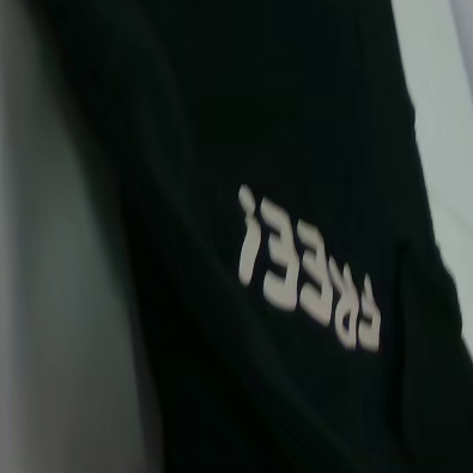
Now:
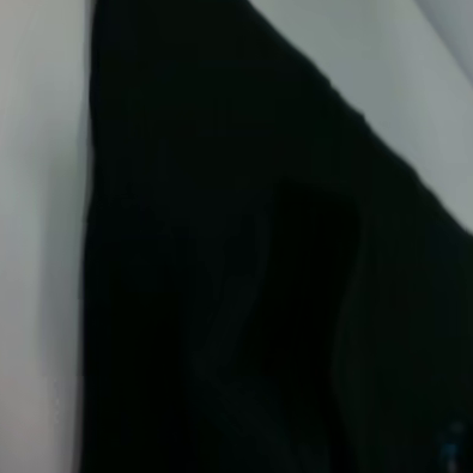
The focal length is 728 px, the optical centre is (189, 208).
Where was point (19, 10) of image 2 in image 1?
out of view
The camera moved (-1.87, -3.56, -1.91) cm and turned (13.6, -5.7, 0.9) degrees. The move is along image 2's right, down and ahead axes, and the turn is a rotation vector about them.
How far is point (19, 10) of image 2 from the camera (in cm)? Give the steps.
In image 1: out of view, so can't triangulate
Depth by eye ~ 28.4 cm
